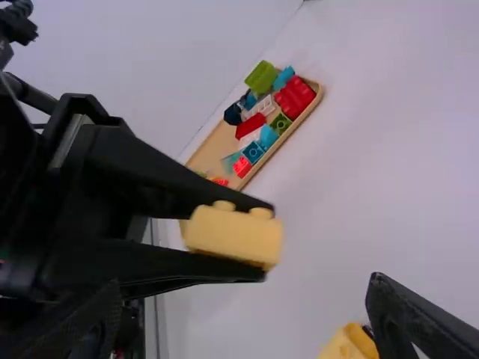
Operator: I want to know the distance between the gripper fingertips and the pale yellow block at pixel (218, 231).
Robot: About 26 mm straight-line.
